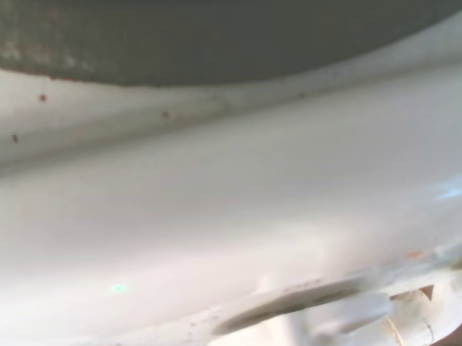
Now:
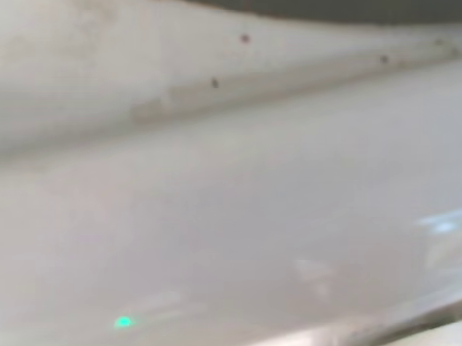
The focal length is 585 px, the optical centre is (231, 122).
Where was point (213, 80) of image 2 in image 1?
[14, 136]
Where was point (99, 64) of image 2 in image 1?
out of view
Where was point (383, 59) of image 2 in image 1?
[164, 114]
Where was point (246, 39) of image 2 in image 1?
[43, 98]
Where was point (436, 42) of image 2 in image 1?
[213, 98]
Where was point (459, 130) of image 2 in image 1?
[212, 181]
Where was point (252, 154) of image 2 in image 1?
[26, 207]
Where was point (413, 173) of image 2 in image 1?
[169, 219]
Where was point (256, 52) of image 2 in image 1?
[53, 109]
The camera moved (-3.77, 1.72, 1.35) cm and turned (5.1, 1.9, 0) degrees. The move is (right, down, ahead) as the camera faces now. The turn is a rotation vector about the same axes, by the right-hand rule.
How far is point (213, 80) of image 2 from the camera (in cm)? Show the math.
Same point in image 1: (14, 136)
Lens distortion: small
With the camera's turn undone = (14, 136) rotated by (-5.1, -1.9, 0) degrees = (-10, 189)
Shift in x = -10 - 213 = -223 px
Pixels from centre = -10 - 231 = -241 px
Depth = (focal length · move right - pixels from centre · move ahead) / shift = (585 · (-3.77) - (-241) · 1.35) / (-223) = (-2205.45 - (-325.35)) / (-223) = -1880.1 / (-223) = 8.4 cm
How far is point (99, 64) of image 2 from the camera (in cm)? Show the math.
Same point in image 1: out of view, so can't triangulate
Depth by eye ≈ 8.4 cm
